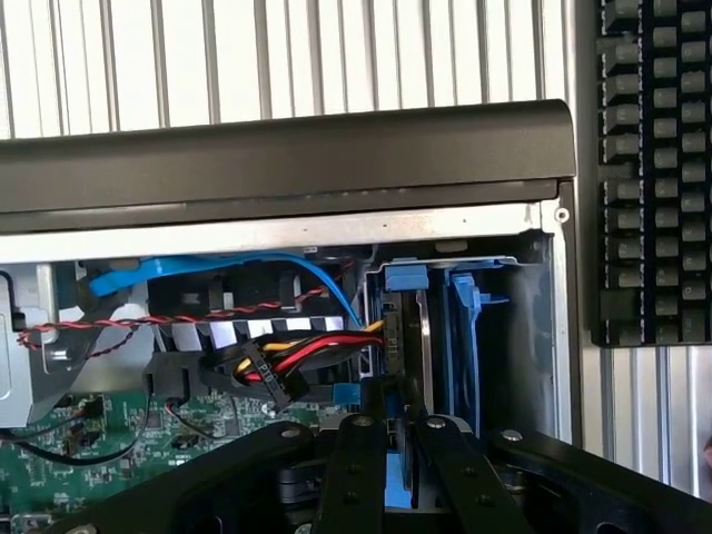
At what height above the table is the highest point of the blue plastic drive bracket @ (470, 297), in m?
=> 0.154
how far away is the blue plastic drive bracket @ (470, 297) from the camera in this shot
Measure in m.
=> 0.184
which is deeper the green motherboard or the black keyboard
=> green motherboard
